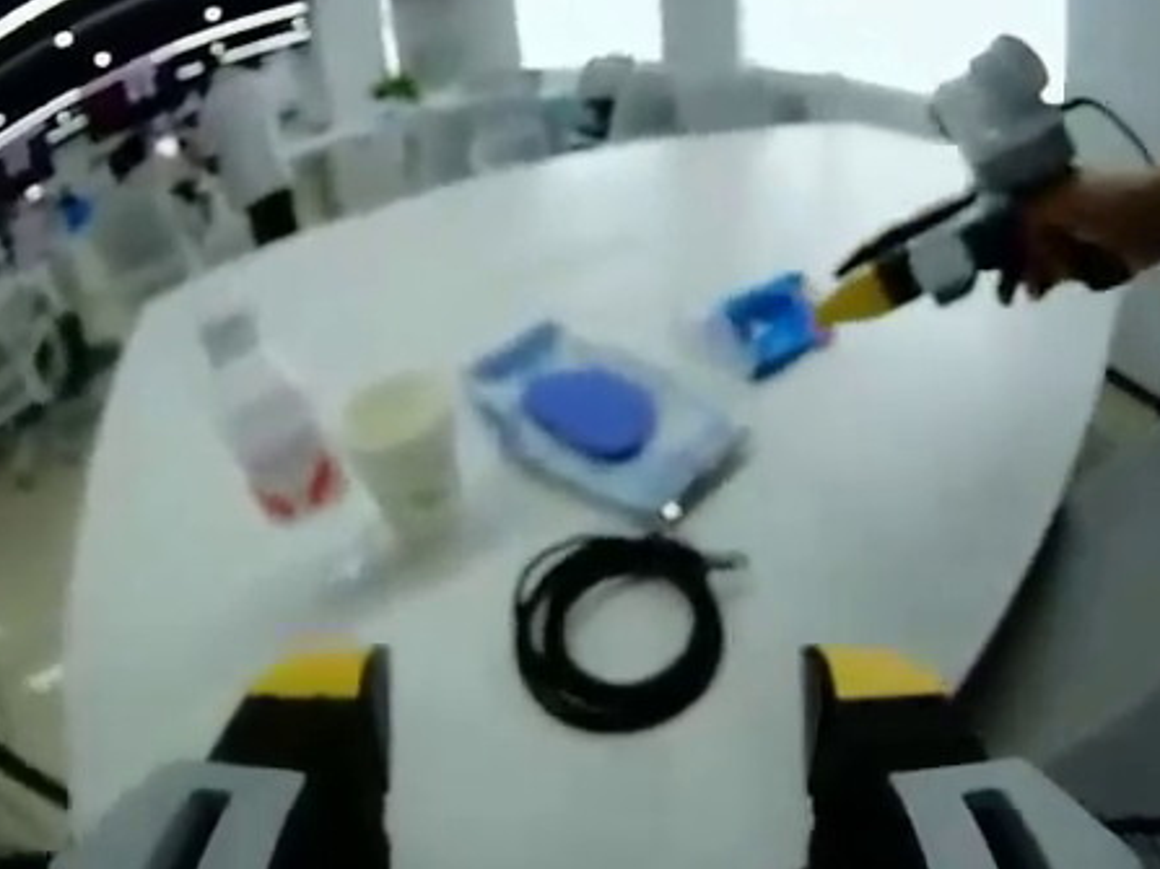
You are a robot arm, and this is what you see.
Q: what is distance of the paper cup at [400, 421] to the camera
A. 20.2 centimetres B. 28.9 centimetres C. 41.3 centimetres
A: B
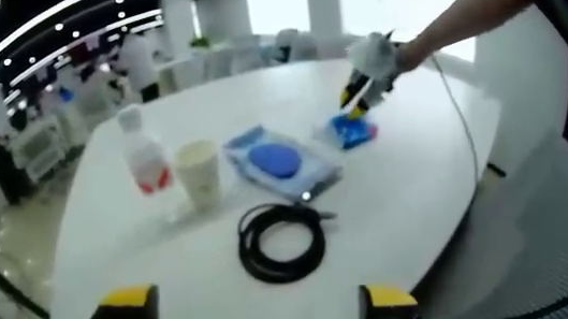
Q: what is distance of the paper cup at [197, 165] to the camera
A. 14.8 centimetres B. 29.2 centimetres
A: B
